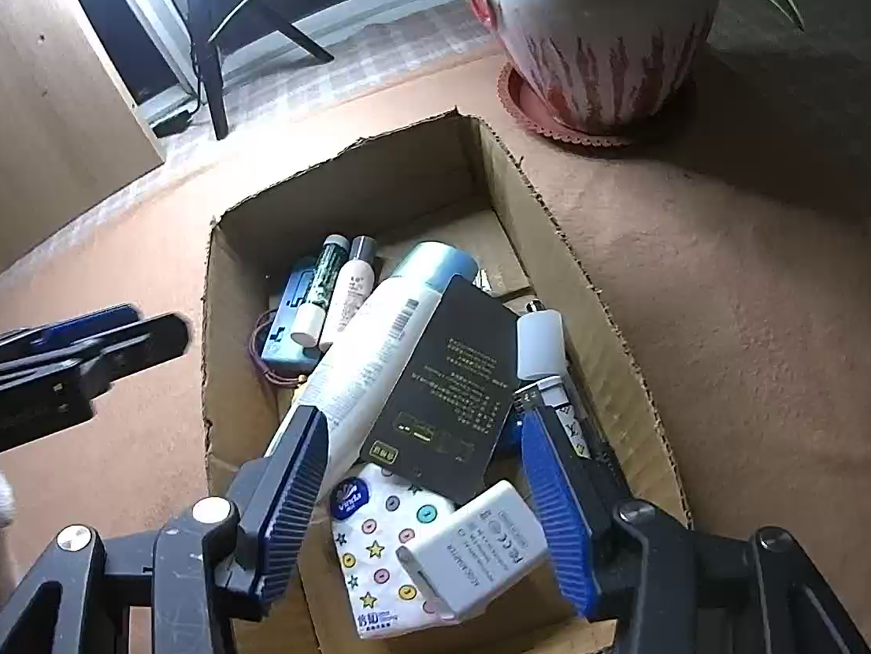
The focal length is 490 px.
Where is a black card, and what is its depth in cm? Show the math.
Location: (447, 392)
Opposite edges: (405, 365), (505, 415)
Span in the image = sqrt((505 - 405)**2 + (415 - 365)**2) = 112 px
True span ~ 4.9 cm
Distance from the camera = focal length * true span / span in the image = 490 * 4.9 / 112 = 21.4 cm
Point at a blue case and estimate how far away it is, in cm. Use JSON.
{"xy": [286, 327], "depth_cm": 27.4}
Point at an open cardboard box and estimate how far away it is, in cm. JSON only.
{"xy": [504, 170], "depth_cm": 24.7}
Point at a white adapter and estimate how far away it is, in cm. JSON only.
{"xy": [485, 545], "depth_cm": 15.2}
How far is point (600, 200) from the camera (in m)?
0.283
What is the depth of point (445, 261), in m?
0.243
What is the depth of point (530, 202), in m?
0.224
